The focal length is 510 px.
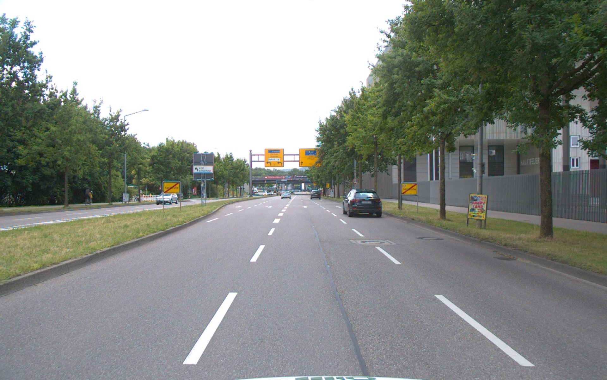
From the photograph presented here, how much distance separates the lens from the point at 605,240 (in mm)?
14031

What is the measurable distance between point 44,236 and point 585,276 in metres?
12.4

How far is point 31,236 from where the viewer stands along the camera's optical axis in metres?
13.2

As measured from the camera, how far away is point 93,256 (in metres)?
9.86

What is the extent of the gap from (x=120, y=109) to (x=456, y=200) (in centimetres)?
3508

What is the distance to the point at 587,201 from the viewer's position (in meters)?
23.5

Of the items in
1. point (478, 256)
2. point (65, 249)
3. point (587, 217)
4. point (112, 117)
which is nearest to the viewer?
point (65, 249)

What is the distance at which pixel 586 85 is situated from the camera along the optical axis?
1558 cm

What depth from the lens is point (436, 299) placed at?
7.04 meters

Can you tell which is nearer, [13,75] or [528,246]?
[528,246]

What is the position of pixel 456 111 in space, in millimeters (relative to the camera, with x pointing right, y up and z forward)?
(6794, 3311, 23497)

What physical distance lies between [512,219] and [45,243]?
19834 millimetres

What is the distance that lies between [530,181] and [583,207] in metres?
5.47

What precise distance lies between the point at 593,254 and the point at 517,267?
180 cm

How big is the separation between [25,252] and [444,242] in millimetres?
10288

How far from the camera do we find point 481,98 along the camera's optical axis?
16802 mm

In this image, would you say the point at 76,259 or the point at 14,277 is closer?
the point at 14,277

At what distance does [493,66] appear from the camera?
11887mm

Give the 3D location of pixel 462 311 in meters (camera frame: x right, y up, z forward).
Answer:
(1.90, -1.47, 6.30)

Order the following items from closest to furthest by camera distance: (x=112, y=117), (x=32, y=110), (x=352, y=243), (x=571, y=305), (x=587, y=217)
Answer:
(x=571, y=305), (x=352, y=243), (x=587, y=217), (x=32, y=110), (x=112, y=117)

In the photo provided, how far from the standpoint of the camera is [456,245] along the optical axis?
13.8 m

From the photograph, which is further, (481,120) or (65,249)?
(481,120)

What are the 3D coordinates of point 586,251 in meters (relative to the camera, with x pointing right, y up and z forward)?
(5.87, -1.31, 10.79)
